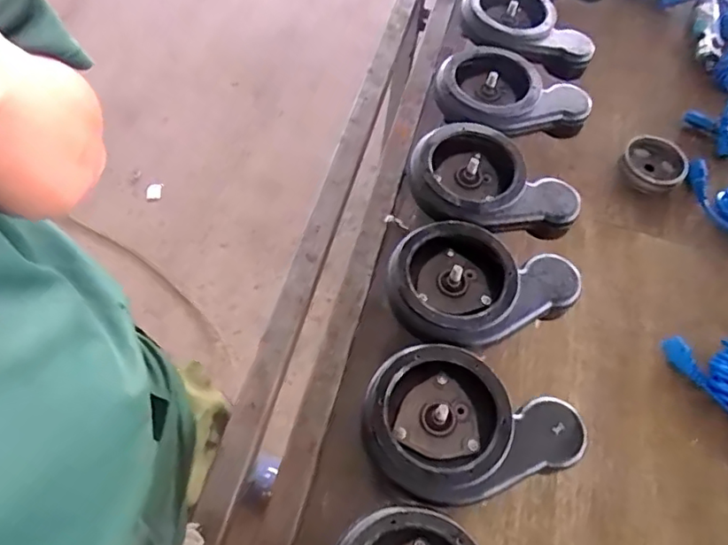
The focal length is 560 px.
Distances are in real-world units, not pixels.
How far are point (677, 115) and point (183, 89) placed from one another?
1601 millimetres

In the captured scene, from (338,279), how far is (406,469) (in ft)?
4.16

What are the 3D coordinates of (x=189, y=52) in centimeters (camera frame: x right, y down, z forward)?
(-62.6, -79.2, 202.5)

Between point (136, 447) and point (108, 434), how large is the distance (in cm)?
3.2

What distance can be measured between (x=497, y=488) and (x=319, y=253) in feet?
1.27

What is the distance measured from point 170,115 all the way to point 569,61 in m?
1.56

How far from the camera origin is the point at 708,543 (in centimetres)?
58.3

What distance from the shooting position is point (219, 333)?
1522mm

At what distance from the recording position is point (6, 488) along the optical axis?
0.28m

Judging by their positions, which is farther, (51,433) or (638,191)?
(638,191)

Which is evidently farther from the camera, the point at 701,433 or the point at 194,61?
the point at 194,61

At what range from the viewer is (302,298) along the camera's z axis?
0.68 m

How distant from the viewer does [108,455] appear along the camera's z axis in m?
0.34

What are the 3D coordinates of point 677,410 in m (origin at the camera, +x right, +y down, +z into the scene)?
(0.365, 0.162, 0.656)

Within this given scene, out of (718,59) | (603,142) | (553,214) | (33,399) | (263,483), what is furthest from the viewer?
(263,483)

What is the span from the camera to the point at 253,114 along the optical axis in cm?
194.0

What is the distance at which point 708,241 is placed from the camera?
77.3 cm

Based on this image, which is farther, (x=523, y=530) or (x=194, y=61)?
(x=194, y=61)

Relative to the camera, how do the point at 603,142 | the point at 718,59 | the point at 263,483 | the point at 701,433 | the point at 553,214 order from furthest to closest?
the point at 263,483, the point at 718,59, the point at 603,142, the point at 701,433, the point at 553,214

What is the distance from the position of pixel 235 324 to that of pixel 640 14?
3.799ft

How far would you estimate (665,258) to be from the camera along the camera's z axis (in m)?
0.75

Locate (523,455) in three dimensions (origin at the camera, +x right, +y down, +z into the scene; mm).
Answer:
(122, 139, 428)

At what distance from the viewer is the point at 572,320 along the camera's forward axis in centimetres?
72.4
